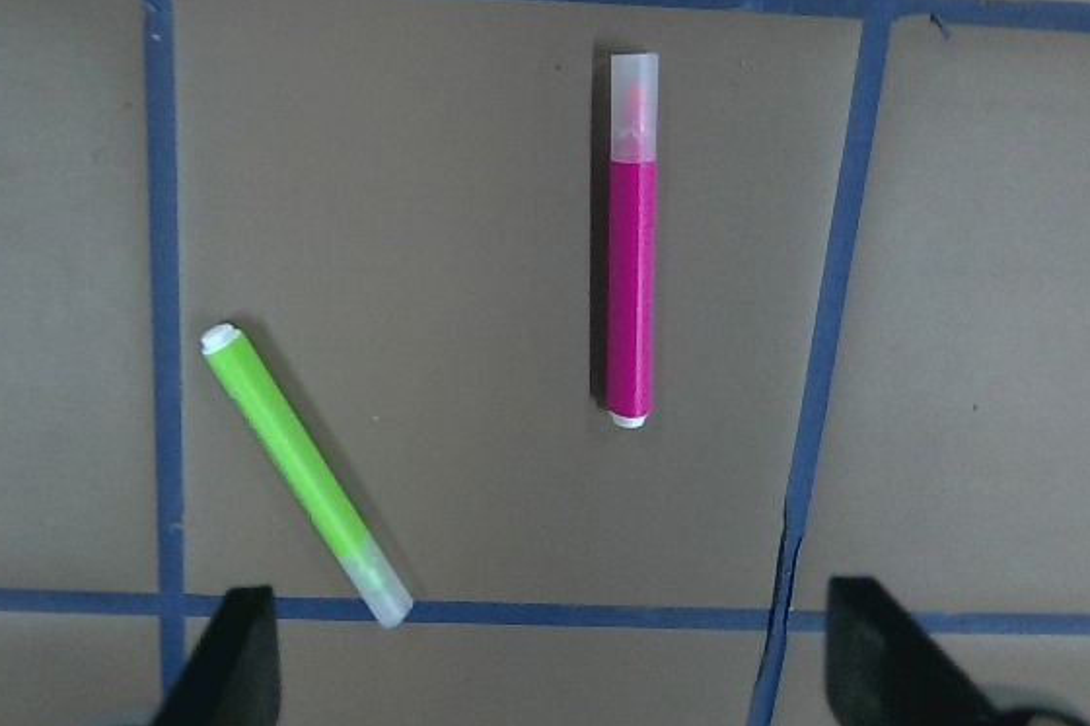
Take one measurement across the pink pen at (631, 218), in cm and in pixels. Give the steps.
Actual size ≈ 13.8 cm
Endpoints: (628, 427), (635, 55)
Apparent size = √((635 − 628)² + (427 − 55)²) = 372 px
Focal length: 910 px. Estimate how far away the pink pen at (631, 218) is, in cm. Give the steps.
Depth = focal length × actual size ÷ apparent size = 910 × 13.8 ÷ 372 = 33.8 cm
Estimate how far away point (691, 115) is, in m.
0.32
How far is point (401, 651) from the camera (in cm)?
37.8
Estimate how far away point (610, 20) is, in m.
0.31
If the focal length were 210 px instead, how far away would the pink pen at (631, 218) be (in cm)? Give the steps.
Depth = focal length × actual size ÷ apparent size = 210 × 13.8 ÷ 372 = 7.8 cm
